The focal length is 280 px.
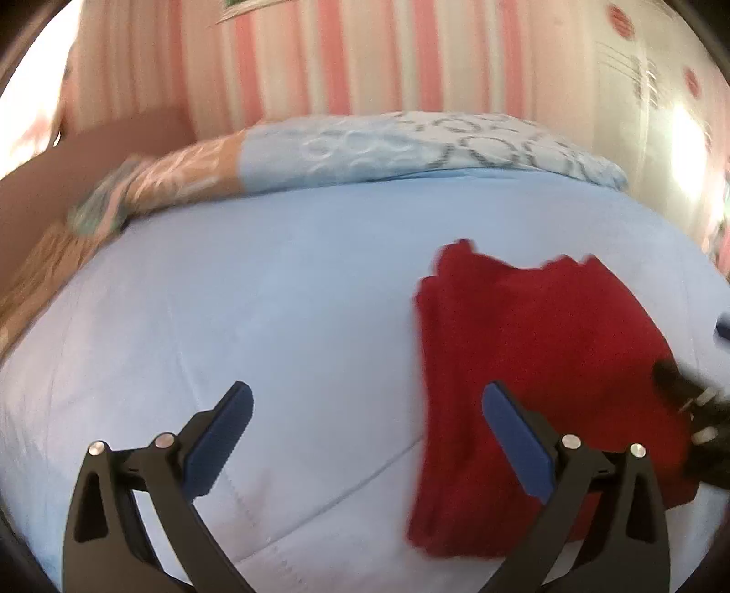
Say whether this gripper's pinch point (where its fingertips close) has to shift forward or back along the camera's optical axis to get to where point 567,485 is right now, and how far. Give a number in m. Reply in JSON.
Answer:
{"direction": "back", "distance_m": 0.086}

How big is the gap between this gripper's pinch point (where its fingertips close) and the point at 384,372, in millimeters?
95

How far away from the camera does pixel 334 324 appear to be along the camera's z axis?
0.272 m

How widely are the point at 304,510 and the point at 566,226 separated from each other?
1.852 feet

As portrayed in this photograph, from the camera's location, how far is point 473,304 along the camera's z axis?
0.633ft

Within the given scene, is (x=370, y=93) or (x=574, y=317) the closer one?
(x=574, y=317)

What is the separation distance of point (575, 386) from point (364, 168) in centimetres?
66.1

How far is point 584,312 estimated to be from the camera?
6.10 inches

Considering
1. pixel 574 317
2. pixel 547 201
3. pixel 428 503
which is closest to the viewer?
pixel 428 503

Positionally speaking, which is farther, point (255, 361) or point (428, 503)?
point (255, 361)

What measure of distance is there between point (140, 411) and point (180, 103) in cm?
206.2

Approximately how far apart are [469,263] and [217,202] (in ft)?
2.511

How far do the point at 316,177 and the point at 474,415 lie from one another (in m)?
0.666

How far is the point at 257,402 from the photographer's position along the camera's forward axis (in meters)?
0.205

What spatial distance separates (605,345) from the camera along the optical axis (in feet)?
0.421

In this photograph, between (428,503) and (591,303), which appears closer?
(428,503)

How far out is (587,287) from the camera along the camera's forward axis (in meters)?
0.177

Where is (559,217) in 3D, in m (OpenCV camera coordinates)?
(0.381, -0.162, 0.440)

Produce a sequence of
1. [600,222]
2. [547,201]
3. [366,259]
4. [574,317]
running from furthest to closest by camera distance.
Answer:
[547,201], [600,222], [366,259], [574,317]

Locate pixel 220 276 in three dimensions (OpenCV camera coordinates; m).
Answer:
(-0.211, -0.034, 0.370)

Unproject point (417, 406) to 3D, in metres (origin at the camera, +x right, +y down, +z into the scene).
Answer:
(0.038, 0.078, 0.194)

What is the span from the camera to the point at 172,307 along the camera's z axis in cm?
32.2

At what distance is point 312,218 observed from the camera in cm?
50.2

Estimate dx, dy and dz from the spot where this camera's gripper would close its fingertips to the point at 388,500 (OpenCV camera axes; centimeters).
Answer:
(1.4, 8.8, 1.0)

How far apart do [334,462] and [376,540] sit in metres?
0.062

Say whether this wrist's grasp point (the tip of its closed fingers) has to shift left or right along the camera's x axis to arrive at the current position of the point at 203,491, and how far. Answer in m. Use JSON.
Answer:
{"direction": "left", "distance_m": 0.049}

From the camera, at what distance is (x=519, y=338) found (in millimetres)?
159
